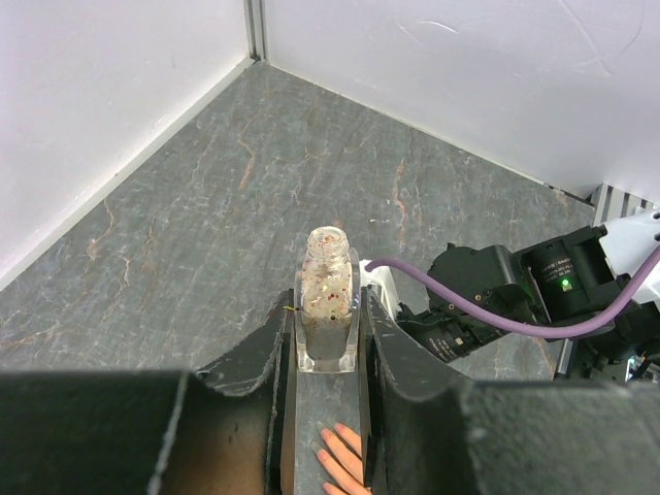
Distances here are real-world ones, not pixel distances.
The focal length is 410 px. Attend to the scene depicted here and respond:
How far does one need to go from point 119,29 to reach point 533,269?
2.021ft

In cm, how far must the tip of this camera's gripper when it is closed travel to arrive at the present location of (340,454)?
38.0

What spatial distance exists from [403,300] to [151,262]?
0.367 metres

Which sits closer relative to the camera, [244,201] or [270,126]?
[244,201]

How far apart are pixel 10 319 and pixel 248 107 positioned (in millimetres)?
499

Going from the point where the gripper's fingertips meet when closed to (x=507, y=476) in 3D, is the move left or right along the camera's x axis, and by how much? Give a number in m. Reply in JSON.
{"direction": "right", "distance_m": 0.018}

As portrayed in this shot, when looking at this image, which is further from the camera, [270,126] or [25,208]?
[270,126]

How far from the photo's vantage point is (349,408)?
1.643 ft

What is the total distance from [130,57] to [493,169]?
62.2 cm

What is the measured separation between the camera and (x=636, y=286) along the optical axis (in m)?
0.293

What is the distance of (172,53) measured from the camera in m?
0.666

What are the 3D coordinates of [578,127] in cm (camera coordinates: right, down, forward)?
(40.5, -20.3, 66.9)

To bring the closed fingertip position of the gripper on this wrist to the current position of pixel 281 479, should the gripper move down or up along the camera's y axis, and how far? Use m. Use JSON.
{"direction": "down", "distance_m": 0.039}

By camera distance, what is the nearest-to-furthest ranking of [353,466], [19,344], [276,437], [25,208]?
1. [276,437]
2. [353,466]
3. [19,344]
4. [25,208]

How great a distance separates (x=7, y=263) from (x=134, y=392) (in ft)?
2.219

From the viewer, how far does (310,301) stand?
0.395ft

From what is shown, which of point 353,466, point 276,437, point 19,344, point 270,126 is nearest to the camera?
point 276,437

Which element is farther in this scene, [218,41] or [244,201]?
[218,41]

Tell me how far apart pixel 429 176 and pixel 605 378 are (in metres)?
0.397

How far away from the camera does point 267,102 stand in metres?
0.767

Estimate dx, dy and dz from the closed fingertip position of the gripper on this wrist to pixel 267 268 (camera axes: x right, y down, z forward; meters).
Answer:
(-0.098, 0.010, 0.440)

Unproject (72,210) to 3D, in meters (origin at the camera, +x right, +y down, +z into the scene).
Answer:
(-0.400, -0.057, 0.608)

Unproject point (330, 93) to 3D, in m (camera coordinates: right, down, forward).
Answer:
(-0.011, -0.306, 0.794)

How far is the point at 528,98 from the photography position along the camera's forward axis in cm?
67.1

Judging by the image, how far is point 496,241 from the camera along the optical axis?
646 millimetres

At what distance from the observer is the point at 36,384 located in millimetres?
33

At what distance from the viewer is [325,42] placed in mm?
775
